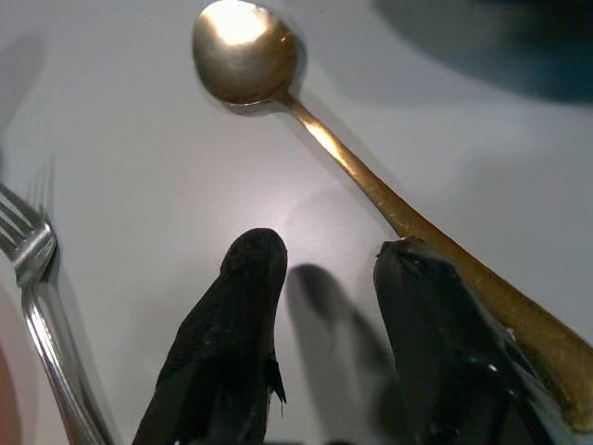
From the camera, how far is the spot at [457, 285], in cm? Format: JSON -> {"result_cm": 7.1}
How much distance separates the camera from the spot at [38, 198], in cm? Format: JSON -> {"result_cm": 18.0}
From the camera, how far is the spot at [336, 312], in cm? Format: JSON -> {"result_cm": 11.4}
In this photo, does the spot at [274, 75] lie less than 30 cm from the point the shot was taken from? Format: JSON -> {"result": true}
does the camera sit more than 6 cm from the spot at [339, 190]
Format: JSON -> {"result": true}
